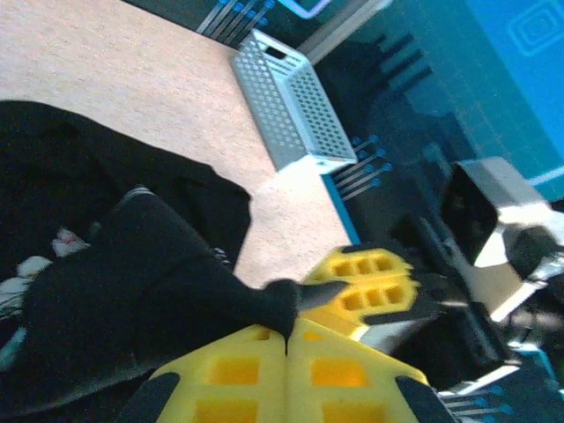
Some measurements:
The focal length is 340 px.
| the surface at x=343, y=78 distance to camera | 0.82 m. |
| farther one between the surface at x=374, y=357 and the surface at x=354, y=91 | The surface at x=354, y=91. |
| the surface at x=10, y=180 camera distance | 0.30 m. |
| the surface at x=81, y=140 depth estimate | 0.36 m. |
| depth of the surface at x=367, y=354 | 0.07 m. |
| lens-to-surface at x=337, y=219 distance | 0.76 m. |
